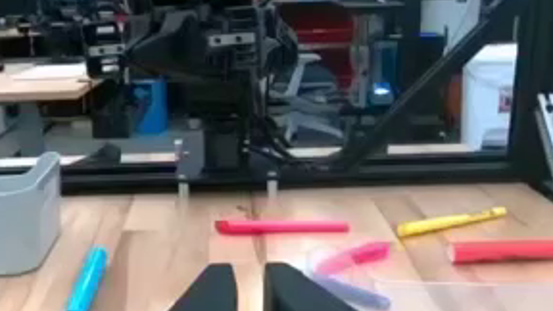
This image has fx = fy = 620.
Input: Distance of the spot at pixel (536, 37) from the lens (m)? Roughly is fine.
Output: 0.75 m.
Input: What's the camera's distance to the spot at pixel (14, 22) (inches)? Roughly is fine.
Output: 174 in.
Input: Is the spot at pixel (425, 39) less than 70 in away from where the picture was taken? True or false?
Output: False.
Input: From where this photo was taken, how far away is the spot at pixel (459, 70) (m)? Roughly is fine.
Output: 0.77 m.
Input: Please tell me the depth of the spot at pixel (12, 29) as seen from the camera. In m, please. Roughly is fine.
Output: 4.23 m.
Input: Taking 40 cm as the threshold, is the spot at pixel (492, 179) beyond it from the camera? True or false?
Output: True.
